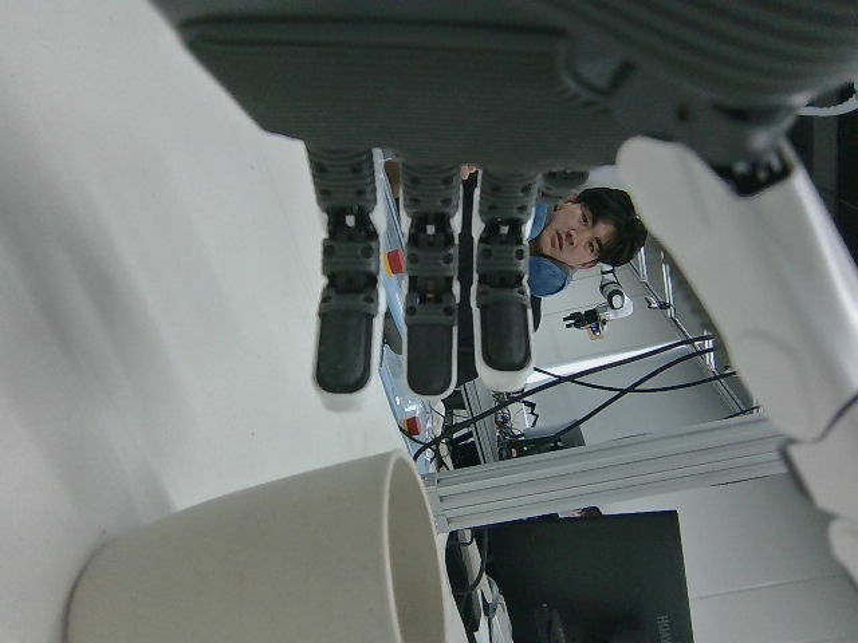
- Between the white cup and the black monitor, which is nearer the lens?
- The white cup.
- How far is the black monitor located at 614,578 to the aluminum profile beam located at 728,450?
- 53.4 cm.
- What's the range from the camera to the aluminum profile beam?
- 64.4 cm.
